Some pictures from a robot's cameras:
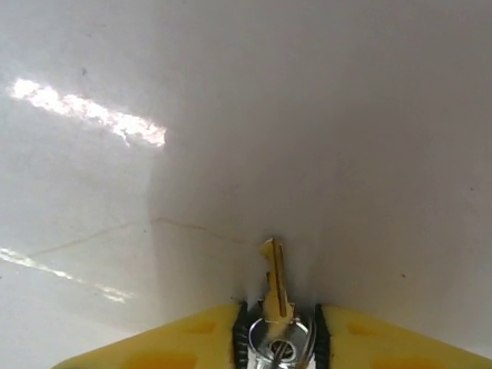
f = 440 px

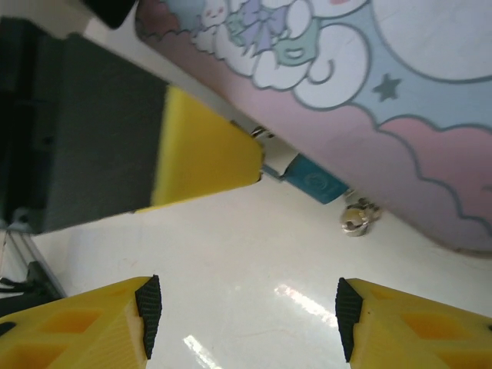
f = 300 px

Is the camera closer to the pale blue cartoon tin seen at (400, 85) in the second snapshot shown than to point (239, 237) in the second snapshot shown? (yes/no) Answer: Yes.
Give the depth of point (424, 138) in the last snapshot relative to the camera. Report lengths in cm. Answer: The distance between the lens and point (424, 138) in the last snapshot is 6.1 centimeters.
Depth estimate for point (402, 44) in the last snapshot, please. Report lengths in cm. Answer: Point (402, 44) in the last snapshot sits 6.5 centimeters from the camera.
